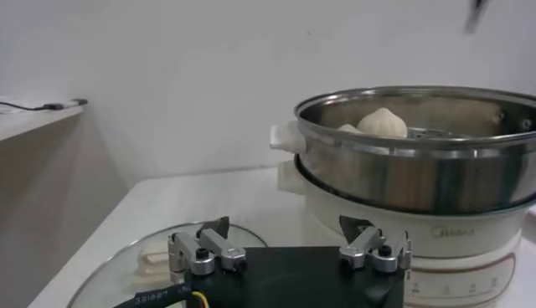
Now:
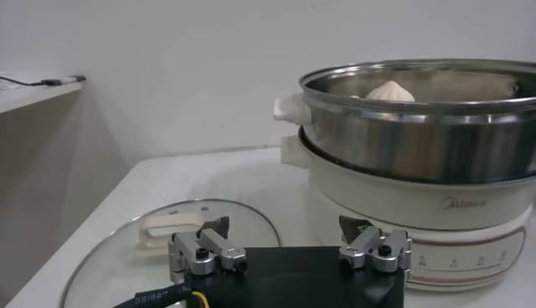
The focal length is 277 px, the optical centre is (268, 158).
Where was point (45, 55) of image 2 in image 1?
[48, 80]
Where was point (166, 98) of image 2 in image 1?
[165, 120]
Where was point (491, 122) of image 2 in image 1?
[476, 157]
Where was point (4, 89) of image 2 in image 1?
[6, 113]
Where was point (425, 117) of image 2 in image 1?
[415, 152]
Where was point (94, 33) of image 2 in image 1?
[96, 58]
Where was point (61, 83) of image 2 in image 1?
[63, 107]
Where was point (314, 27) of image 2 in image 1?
[309, 52]
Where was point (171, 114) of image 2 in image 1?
[170, 135]
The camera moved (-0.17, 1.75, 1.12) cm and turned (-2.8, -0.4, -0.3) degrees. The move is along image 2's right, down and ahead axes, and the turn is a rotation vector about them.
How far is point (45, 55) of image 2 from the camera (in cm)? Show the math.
In image 1: (48, 80)
Lens distortion: small
With the camera's turn undone = (48, 80) rotated by (2.8, 0.4, 0.3) degrees = (48, 64)
Disparity in y = 64 − 55 = 9 px, too small to triangulate
Estimated depth ≈ 63.2 cm
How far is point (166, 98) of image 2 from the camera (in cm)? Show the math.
In image 1: (165, 120)
Lens distortion: small
With the camera's turn undone = (165, 120) rotated by (2.8, 0.4, 0.3) degrees = (167, 106)
Disparity in y = 106 − 98 = 8 px, too small to triangulate
Estimated depth ≈ 68.2 cm
